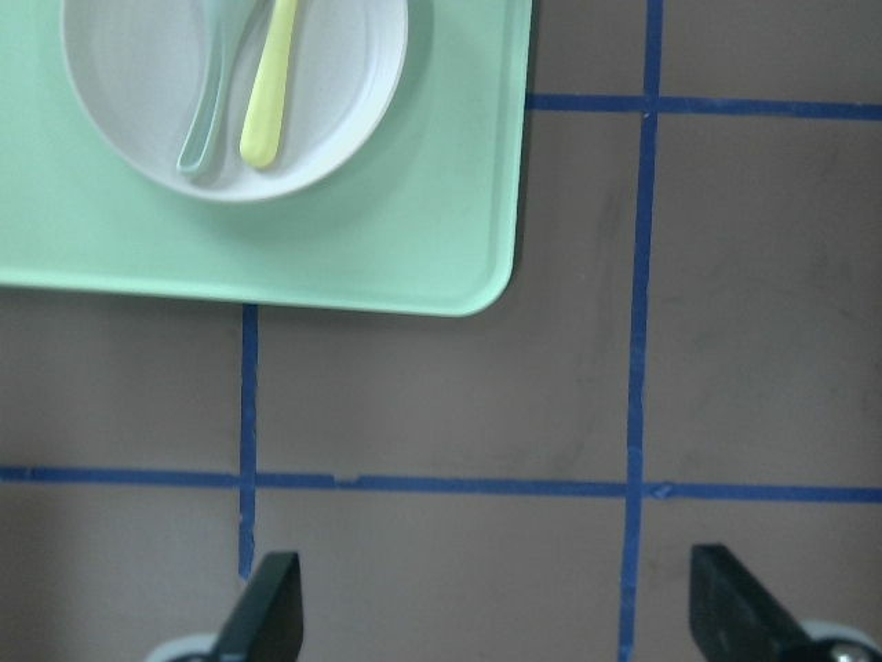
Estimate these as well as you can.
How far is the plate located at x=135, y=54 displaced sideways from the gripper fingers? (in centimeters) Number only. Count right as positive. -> -20.1
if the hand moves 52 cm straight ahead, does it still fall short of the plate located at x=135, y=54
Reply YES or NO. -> NO
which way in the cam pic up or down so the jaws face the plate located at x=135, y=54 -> up
